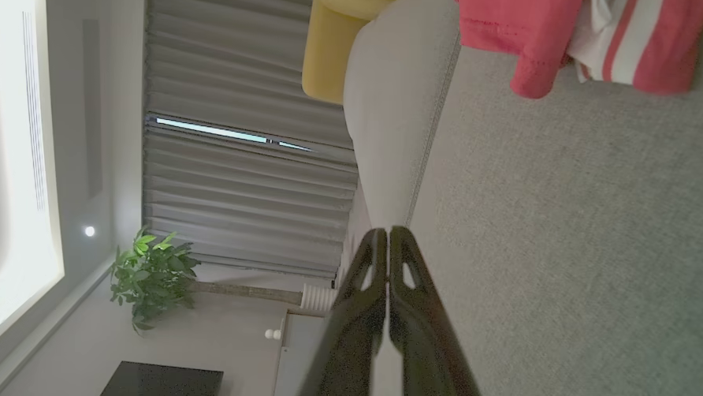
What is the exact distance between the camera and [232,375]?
9.667 ft

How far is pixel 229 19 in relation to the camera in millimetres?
3380

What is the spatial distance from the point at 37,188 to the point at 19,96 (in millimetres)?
682

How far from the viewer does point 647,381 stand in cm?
12.1

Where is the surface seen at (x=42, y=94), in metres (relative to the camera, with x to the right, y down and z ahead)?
(-2.104, -0.705, 2.775)

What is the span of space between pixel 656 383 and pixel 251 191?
3.986 m

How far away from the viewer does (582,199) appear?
0.533 feet

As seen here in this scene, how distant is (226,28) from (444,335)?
3794mm

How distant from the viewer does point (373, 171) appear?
0.812 metres

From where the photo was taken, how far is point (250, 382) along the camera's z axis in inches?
114.52

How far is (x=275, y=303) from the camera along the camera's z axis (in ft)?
12.017

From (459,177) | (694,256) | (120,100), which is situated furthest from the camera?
(120,100)

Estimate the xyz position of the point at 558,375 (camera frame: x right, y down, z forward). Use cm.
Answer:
(9.0, 7.7, 15.8)

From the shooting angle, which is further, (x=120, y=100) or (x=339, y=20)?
(x=120, y=100)

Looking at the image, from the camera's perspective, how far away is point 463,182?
285 mm

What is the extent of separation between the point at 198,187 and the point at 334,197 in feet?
4.314

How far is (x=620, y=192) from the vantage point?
14.4 cm

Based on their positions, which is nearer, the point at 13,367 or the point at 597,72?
the point at 597,72

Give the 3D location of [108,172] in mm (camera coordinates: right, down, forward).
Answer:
(-2230, -233, 3736)

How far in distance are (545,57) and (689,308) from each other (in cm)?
10.9

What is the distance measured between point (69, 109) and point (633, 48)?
12.319 feet

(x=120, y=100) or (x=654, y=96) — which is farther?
(x=120, y=100)

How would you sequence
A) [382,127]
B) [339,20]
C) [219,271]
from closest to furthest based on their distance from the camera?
1. [382,127]
2. [339,20]
3. [219,271]
